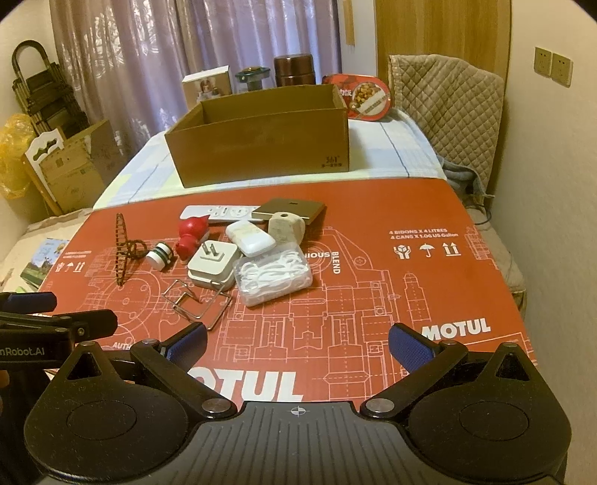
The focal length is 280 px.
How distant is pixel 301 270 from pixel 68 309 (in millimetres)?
384

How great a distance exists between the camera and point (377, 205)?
1.383 ft

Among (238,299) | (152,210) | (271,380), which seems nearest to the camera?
(271,380)

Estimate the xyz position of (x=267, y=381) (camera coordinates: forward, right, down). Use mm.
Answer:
(252, -31, 120)

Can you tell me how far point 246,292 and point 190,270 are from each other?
89mm

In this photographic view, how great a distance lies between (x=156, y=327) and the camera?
12.02 inches

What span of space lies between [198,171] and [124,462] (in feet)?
1.744

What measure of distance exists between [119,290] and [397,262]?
39.4cm

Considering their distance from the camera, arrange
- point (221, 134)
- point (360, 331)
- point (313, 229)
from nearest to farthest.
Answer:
point (360, 331)
point (313, 229)
point (221, 134)

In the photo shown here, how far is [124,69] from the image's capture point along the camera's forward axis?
3.917 ft

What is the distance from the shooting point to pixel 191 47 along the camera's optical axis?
3.705 ft

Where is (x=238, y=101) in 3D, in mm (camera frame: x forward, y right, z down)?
(575, -141, -370)

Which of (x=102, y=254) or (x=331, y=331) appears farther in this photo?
(x=102, y=254)

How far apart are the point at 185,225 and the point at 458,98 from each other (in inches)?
33.14

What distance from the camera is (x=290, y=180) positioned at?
0.496m

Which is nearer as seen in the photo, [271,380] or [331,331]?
[271,380]

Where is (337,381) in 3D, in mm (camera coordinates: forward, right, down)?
(245, 37, 117)

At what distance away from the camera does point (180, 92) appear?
1.396m

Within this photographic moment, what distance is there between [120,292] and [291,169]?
0.359 metres

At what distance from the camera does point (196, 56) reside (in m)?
1.183

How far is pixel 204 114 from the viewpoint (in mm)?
590

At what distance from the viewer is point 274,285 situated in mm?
306

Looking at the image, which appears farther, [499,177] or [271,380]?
[499,177]
